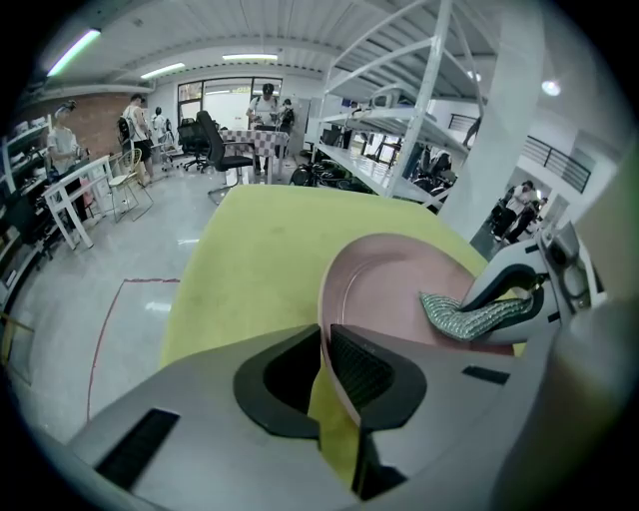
Can you tell how far pixel <349, 275> is from the camera (cm)? Round it.
14 centimetres
How far from the pink plate at <384, 283> is the yellow-green worktop at <254, 254> (cm)? Round it.
16 centimetres
what depth is the pink plate at <384, 283> at
In cm, please. Round it.
15 centimetres
Relative to pixel <384, 284>, how far back does pixel <243, 175> sit (cm)? Round it.
216 centimetres
How much deeper does pixel <258, 250> sit in the image than pixel <365, 355> (cm)? Round it.
11 centimetres
The yellow-green worktop at <254, 254> — depth (cm)? Round it.
18 centimetres
So how far away from us is pixel <245, 152> in this picture (cm)? Round it.
166 centimetres
How far is pixel <433, 314> from where the picture was taken (cm)? Round it.
14 centimetres
